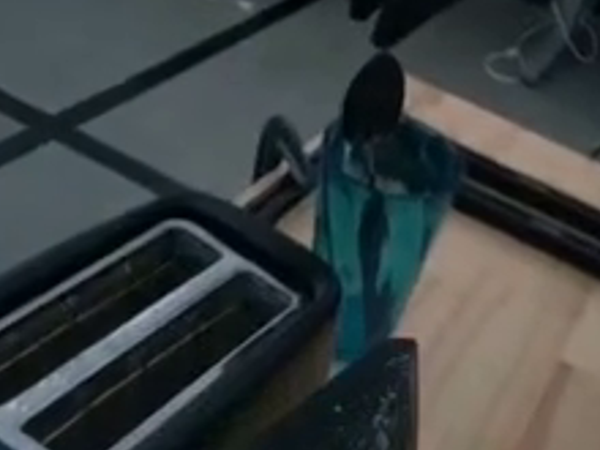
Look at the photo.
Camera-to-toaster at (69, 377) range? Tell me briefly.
The scene depth at the toaster at (69, 377) is 1.3 ft.
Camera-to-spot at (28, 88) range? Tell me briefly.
The scene depth at the spot at (28, 88) is 7.9 ft.
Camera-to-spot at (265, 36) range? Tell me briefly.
The scene depth at the spot at (265, 36) is 9.3 ft.
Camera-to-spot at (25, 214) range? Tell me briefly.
The scene depth at the spot at (25, 214) is 6.7 ft.
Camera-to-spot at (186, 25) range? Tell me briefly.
The scene depth at the spot at (186, 25) is 9.2 ft.
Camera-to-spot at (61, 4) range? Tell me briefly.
The scene depth at the spot at (61, 4) is 9.1 ft.
